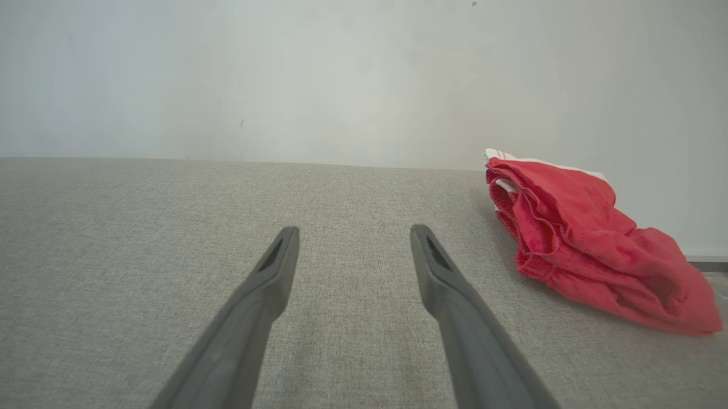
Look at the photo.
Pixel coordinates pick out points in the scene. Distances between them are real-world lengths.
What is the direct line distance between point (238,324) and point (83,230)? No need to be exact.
240 mm

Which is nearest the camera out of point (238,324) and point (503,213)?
point (238,324)

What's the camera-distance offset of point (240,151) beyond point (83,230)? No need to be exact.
316 mm

